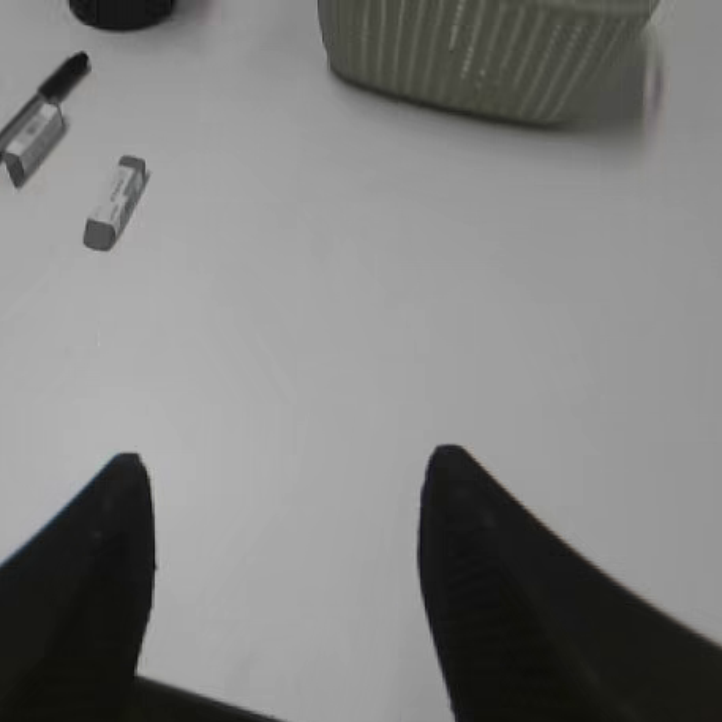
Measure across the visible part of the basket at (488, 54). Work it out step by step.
Physical size: about 16.6 cm
Edge pixels: (329, 63), (613, 63)
Apparent size = 613 - 329 = 284 px
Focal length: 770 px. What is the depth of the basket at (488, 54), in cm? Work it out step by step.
Depth = focal length * physical size / apparent size = 770 * 16.6 / 284 = 45.0 cm
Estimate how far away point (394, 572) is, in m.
0.33
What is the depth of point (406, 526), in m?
0.34
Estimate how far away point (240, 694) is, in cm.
29.8
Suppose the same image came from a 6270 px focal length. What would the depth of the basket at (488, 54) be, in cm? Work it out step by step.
Depth = focal length * physical size / apparent size = 6270 * 16.6 / 284 = 366.5 cm
